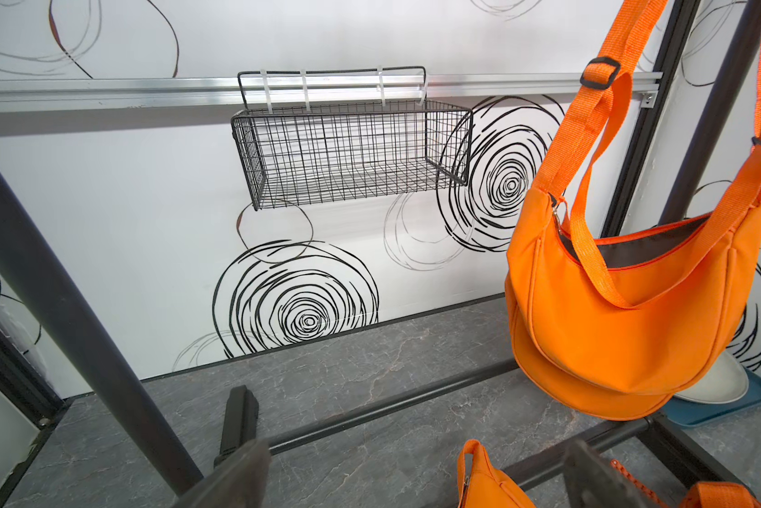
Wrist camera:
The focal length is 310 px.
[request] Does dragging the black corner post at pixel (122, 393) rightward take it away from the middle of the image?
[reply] no
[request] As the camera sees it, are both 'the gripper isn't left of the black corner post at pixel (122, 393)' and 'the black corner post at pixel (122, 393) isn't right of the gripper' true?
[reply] yes
